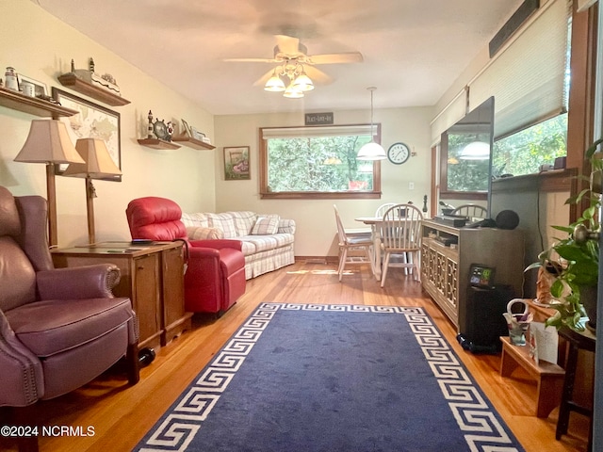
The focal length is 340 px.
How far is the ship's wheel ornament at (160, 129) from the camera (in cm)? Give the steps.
Endpoints: (160, 120), (160, 139)
Physical size ≈ 21.3 cm
Size in pixels = 139 − 120 = 19 px
Depth = focal length × physical size ÷ size in pixels = 340 × 21.3 ÷ 19 = 381.2 cm
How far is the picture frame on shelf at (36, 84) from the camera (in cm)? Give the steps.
Endpoints: (18, 81), (48, 93)
Physical size ≈ 22.5 cm
Size in pixels = √((48 − 18)² + (93 − 81)²) = 32 px
Depth = focal length × physical size ÷ size in pixels = 340 × 22.5 ÷ 32 = 239.1 cm
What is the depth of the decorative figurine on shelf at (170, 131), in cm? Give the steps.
Endpoints: (168, 121), (170, 141)
Physical size ≈ 23.4 cm
Size in pixels = √((170 − 168)² + (141 − 121)²) = 20 px
Depth = focal length × physical size ÷ size in pixels = 340 × 23.4 ÷ 20 = 397.8 cm
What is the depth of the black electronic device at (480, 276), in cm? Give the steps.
Endpoints: (469, 275), (494, 275)
Physical size ≈ 16.2 cm
Size in pixels = 494 − 469 = 25 px
Depth = focal length × physical size ÷ size in pixels = 340 × 16.2 ÷ 25 = 220.3 cm
